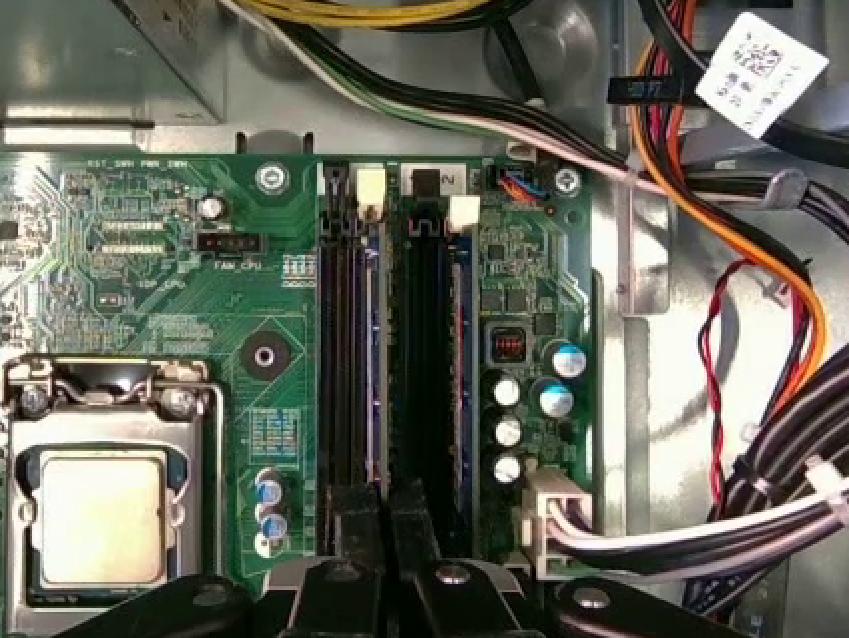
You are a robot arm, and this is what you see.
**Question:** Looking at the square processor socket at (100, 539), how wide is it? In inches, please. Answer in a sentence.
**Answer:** To fit around the square processor socket at (100, 539), the fingers should spread 1.2 in.

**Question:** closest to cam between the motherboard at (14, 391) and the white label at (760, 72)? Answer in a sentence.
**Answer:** In the depth comparison of the motherboard at (14, 391) and the white label at (760, 72), the closer one is the white label.

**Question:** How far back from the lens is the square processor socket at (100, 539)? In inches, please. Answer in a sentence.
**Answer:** In camera coordinates, the square processor socket at (100, 539) has a depth of 7.3 in.

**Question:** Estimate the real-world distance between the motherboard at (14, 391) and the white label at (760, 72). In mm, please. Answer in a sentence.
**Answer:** From the motherboard at (14, 391) to the white label at (760, 72) it is 169 mm.

